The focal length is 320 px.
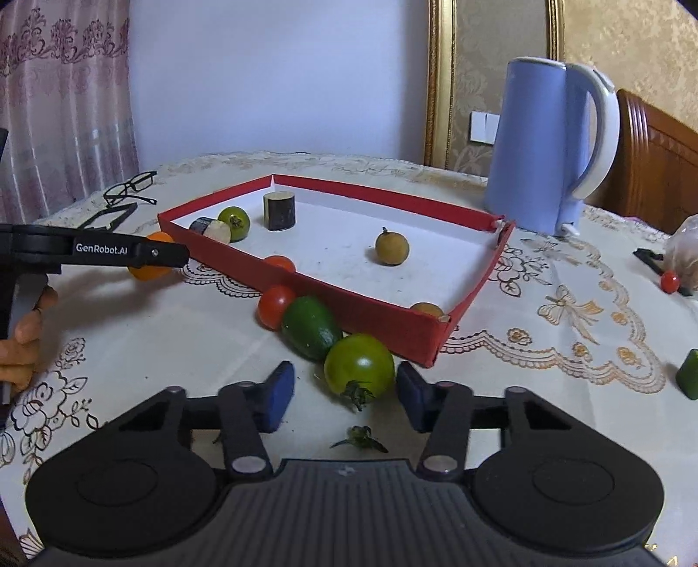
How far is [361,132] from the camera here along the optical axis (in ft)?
3.147

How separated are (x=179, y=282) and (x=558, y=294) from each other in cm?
32.5

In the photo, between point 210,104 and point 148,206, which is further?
point 210,104

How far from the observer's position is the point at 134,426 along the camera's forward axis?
0.219ft

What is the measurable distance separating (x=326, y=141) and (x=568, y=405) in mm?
1035

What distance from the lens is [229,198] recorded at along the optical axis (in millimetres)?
381

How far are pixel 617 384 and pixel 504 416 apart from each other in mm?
155

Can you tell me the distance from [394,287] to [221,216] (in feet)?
0.592

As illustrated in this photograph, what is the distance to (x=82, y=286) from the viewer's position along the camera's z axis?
24.7 cm

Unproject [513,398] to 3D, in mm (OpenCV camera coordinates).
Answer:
(47, 30, 79)

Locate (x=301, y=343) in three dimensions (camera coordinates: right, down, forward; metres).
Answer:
(-0.024, 0.029, 0.176)

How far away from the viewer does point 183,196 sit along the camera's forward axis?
18.75 inches

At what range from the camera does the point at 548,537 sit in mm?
32

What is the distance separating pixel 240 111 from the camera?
0.990m

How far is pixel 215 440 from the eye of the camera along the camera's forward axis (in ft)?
0.423

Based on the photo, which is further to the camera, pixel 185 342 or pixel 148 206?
pixel 148 206

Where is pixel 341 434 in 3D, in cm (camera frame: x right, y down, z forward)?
(-0.2, 6.6, 14.0)

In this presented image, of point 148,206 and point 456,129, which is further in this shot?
point 456,129

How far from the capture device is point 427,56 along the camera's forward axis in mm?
719

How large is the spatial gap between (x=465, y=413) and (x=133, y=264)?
184mm

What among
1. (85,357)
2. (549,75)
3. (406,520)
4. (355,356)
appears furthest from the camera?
(549,75)

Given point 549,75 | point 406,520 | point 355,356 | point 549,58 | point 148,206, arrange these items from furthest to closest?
point 549,58, point 148,206, point 549,75, point 355,356, point 406,520

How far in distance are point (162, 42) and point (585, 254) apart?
1508mm
